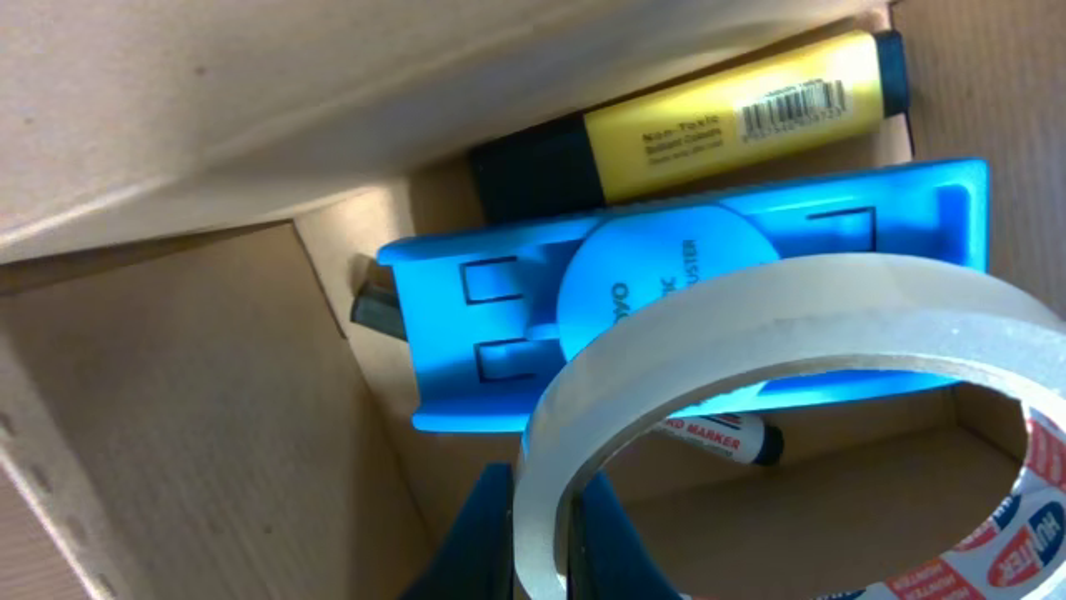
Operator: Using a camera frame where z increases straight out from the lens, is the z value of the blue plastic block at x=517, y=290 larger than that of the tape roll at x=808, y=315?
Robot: Yes
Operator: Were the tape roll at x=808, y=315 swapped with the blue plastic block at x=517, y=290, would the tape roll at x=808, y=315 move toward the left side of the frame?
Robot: Yes
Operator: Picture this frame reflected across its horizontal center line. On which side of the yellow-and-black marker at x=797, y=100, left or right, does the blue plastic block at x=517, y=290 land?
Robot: Left
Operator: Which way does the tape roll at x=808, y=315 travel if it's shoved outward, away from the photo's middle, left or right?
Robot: Right
